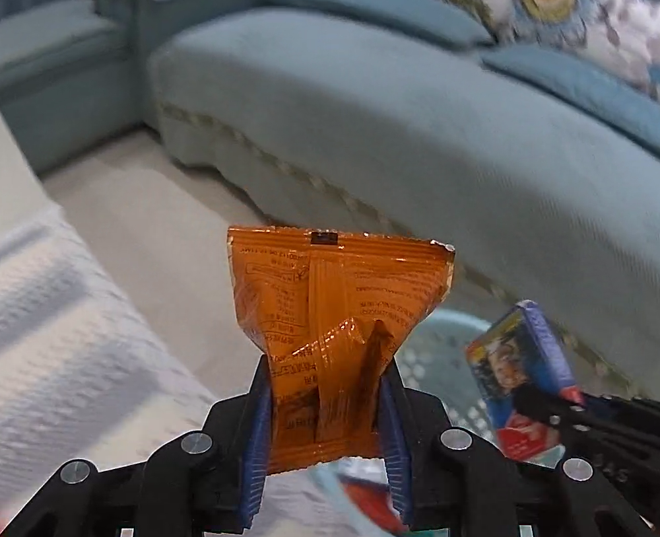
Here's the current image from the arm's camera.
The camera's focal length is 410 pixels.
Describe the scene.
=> A black gripper holds up a shiny, crumpled orange packet in a living room. Behind it are a pale blue-green basket, a colourful small box by another black gripper, and a blue-green sofa with cushions. A striped grey and white cloth lies on the left.
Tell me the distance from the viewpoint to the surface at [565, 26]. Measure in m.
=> 0.760 m
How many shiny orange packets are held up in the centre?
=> Just one
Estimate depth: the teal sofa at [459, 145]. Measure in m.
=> 0.583 m
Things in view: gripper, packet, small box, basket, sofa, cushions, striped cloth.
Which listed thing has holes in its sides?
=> Basket
